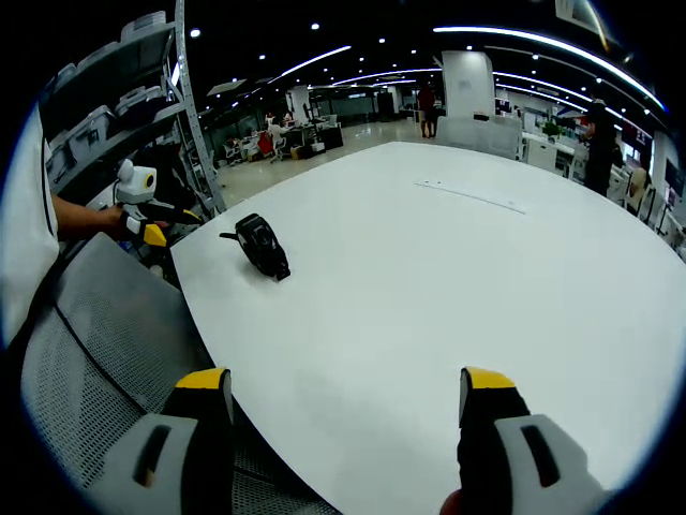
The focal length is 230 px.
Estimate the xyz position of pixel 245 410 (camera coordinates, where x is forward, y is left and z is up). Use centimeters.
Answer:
(17.9, 10.2, -14.7)

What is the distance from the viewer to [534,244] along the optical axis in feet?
0.991

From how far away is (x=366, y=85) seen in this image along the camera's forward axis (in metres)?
4.991

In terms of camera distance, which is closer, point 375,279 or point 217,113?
point 375,279

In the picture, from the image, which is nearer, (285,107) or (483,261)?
(483,261)

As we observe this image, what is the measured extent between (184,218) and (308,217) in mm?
266

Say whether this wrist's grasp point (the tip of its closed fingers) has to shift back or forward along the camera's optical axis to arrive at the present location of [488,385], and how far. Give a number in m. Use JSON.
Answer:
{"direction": "back", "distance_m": 0.046}

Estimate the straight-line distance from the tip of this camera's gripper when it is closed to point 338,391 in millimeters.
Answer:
88

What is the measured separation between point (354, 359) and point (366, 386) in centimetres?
3.2

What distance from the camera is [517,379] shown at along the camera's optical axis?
0.516 feet

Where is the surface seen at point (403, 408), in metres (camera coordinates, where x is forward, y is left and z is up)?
(0.169, -0.050, -0.127)

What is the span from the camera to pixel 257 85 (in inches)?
171.08

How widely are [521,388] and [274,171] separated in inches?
173.50

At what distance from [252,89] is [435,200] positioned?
677.0 cm

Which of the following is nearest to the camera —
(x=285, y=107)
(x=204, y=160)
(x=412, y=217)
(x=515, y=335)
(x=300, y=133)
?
(x=515, y=335)

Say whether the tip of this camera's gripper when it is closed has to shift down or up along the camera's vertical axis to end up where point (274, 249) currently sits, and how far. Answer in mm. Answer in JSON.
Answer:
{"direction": "up", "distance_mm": 85}

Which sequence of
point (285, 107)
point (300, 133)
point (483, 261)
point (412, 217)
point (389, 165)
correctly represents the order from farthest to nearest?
point (285, 107)
point (300, 133)
point (389, 165)
point (412, 217)
point (483, 261)

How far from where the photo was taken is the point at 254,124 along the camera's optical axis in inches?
197.81

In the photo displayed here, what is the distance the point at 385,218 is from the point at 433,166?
1.294 feet

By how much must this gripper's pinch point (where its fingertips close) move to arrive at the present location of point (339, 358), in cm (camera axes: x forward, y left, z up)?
(9.4, 1.2, -3.4)

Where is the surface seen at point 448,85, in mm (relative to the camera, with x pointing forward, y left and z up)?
(4029, -2627, 4654)

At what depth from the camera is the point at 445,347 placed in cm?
20.8

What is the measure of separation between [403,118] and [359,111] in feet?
4.197

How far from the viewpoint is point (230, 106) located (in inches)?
176.85

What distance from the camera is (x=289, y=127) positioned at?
13.902 feet

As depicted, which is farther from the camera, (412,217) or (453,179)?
(453,179)

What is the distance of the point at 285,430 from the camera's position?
163 mm
